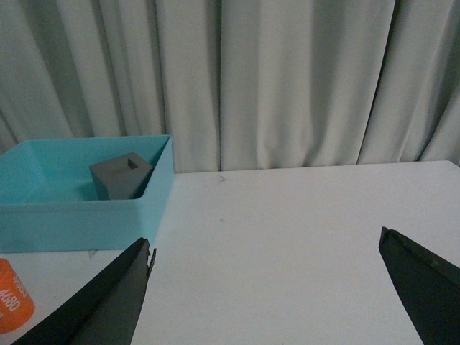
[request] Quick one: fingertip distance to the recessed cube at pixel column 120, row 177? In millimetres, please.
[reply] 438 millimetres in a straight line.
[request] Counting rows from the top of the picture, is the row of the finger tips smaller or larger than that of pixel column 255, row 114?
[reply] The row number is larger for the finger tips.
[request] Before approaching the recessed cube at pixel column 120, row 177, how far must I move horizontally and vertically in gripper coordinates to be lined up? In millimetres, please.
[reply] Move the gripper 198 millimetres left and 179 millimetres down.
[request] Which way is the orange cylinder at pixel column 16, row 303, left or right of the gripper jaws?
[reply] Hmm, left.
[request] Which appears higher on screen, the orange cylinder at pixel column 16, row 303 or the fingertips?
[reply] In the picture, the fingertips appear higher than the orange cylinder at pixel column 16, row 303.
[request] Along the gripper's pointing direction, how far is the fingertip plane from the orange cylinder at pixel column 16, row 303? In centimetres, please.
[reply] Around 14.0 centimetres forward.
